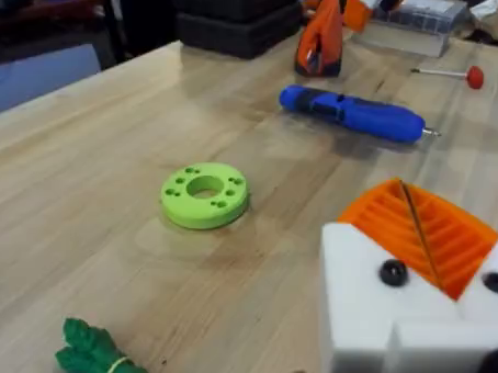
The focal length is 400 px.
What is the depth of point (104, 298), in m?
0.326
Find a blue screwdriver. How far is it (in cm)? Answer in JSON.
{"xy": [384, 120], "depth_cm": 51.4}
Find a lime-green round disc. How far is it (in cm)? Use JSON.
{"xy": [205, 188], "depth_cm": 43.3}
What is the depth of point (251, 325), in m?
0.313
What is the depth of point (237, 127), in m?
0.547
